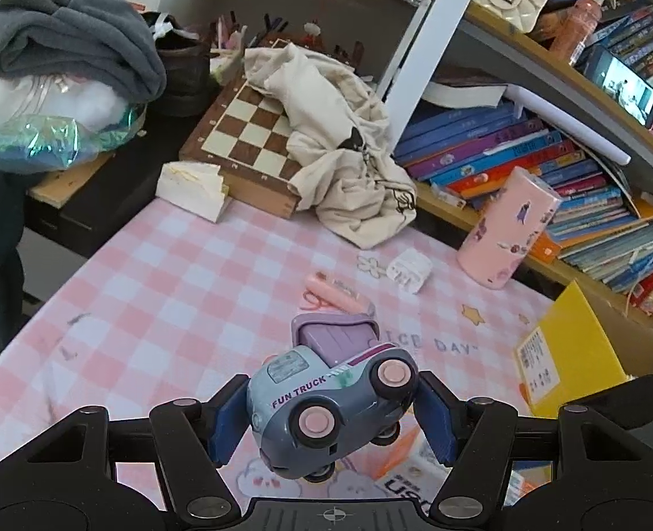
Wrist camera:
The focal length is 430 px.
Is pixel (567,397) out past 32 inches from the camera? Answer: no
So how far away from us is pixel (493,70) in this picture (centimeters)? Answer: about 69.5 centimeters
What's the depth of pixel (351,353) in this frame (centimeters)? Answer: about 13.4 centimeters
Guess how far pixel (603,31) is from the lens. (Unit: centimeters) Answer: about 49.5 centimeters
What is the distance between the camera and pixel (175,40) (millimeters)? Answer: about 453 millimeters
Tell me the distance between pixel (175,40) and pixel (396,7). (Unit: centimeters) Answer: about 46.1 centimeters
